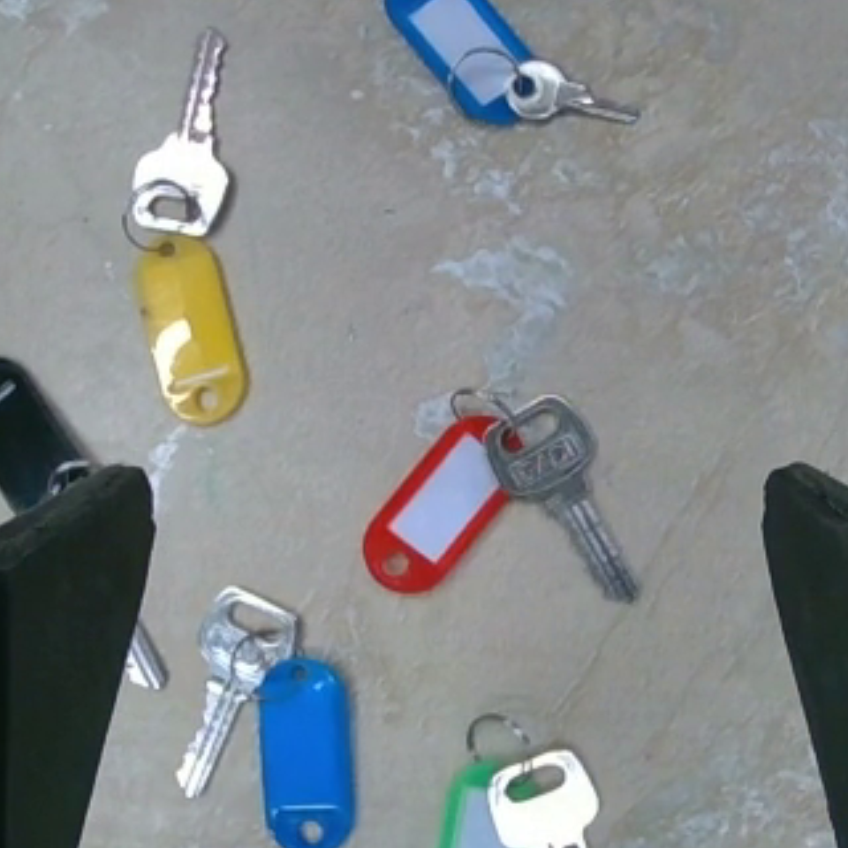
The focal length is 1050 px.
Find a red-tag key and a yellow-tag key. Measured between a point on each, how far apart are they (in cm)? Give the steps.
Red-tag key: at (443, 507), depth ≈ 25.2 cm
Yellow-tag key: at (189, 319), depth ≈ 26.3 cm
Difference across the image ≈ 7.9 cm
Depth difference = 26.3 - 25.2 = 1.1 cm
Straight-line distance = √(difference across the image² + depth difference²) = √(7.9² + 1.1²) = 8.0 cm
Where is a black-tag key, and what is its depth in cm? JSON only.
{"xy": [14, 427], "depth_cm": 26.6}
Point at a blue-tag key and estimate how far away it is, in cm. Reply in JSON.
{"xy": [451, 33], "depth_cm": 25.7}
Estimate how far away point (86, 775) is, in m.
0.124
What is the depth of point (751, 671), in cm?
24.5
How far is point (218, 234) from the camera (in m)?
0.266
